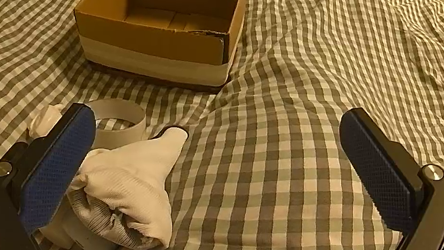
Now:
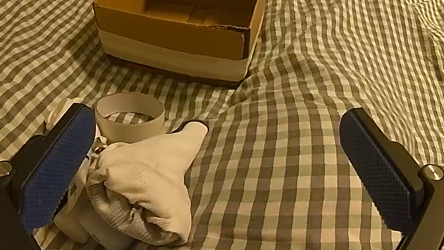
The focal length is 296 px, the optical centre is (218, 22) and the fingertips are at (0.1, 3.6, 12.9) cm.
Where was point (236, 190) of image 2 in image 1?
[216, 196]
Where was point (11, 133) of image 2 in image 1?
out of view
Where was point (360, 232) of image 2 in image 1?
[341, 235]
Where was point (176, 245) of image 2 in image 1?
out of view
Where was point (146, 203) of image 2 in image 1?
[126, 209]
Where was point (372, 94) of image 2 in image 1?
[353, 97]
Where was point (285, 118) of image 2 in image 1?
[265, 123]
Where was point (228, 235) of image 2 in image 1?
[209, 240]
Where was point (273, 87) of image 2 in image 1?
[253, 92]
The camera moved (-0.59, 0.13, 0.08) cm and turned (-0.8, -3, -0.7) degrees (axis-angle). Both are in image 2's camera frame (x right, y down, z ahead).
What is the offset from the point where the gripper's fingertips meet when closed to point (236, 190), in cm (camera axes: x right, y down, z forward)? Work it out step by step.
In image 1: (216, 196)
Lens distortion: too large to triangulate
Depth ≈ 18.0 cm
Right of the camera ≈ 1.3 cm
Down from the camera ≈ 11.6 cm
Offset = (right, down, depth) − fingertips = (1.3, 11.6, 18.0) − (0.1, 3.6, 12.9) = (1.2, 8.0, 5.1) cm
Between the fingers? no
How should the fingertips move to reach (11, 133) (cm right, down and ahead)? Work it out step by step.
In image 1: out of view, so can't triangulate
Depth ≈ 22.4 cm
Right of the camera ≈ -20.4 cm
Down from the camera ≈ 11.0 cm
Offset = (right, down, depth) − fingertips = (-20.4, 11.0, 22.4) − (0.1, 3.6, 12.9) = (-20.5, 7.4, 9.5) cm
Between the fingers? no
